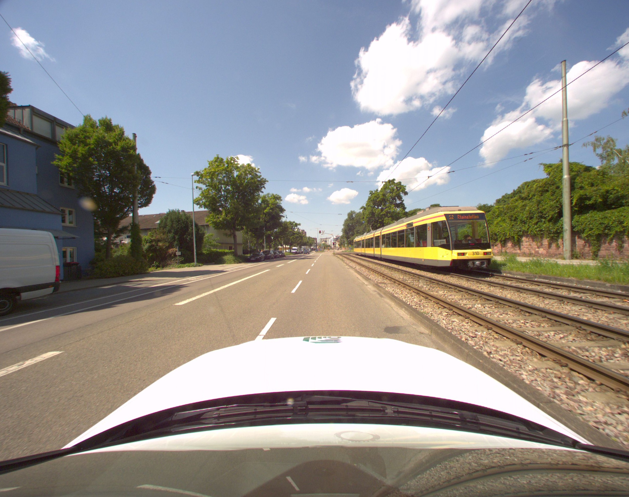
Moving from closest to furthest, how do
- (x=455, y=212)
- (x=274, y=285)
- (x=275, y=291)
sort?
(x=275, y=291) → (x=274, y=285) → (x=455, y=212)

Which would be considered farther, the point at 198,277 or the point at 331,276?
the point at 198,277

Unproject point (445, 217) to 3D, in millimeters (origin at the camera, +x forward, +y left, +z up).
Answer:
(11205, -6006, 1385)

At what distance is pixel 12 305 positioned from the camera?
24.2 feet

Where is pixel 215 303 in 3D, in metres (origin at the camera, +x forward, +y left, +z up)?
(6.68, 2.94, -1.58)

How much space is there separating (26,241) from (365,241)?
30230 millimetres

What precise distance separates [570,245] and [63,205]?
32.7m

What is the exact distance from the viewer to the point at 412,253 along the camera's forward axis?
14.8 meters

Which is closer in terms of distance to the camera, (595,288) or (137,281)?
(595,288)

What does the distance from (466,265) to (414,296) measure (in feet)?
18.2

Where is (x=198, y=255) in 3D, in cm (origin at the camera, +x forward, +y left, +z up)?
(3159, 1610, -110)

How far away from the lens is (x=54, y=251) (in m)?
8.49

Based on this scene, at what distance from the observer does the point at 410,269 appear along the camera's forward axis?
15.0m

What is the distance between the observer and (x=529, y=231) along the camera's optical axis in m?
17.1

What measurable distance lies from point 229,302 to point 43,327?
3895 millimetres

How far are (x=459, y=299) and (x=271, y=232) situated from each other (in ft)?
158

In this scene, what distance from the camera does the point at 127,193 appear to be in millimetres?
17036

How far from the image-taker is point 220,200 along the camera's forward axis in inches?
1395

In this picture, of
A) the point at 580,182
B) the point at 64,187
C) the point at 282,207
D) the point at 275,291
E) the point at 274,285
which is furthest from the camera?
the point at 282,207

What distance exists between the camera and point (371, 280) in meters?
10.0

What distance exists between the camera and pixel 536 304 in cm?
564

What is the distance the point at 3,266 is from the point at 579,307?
15504mm

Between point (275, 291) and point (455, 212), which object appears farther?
point (455, 212)
